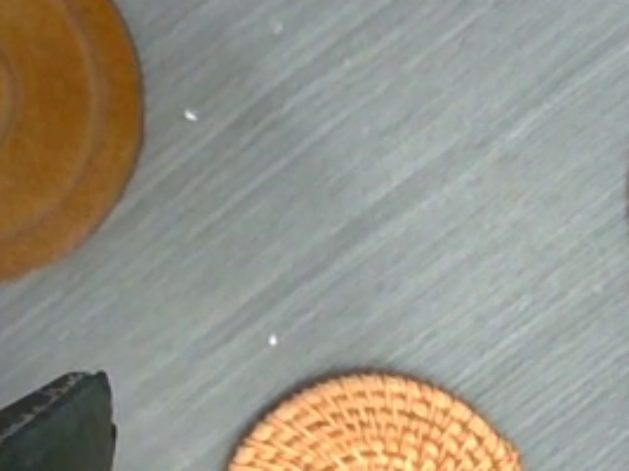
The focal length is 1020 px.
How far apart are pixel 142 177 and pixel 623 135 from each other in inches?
5.86

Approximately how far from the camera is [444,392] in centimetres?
32.0

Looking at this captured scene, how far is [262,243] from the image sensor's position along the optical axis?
0.316m

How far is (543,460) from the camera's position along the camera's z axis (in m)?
0.328

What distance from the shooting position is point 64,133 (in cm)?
30.2

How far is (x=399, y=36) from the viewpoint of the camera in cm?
30.8

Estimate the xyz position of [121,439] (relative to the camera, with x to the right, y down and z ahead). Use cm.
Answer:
(-6.0, 6.4, 32.2)

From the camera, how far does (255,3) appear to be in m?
0.306

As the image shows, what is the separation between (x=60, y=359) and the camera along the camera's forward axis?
319 mm

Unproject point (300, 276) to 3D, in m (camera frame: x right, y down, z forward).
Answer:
(-0.004, 0.013, 0.317)

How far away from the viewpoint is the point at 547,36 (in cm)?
31.0

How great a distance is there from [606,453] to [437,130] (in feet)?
0.395

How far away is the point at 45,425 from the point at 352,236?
19.9 cm

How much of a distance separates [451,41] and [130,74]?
95 mm

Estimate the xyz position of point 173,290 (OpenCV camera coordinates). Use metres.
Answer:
(-0.043, 0.017, 0.317)

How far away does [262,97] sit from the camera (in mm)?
310
